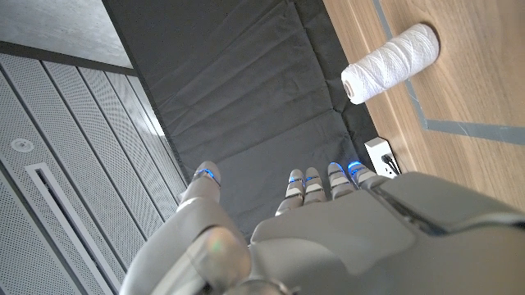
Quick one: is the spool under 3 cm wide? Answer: no
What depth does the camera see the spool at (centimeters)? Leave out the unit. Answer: 22.2
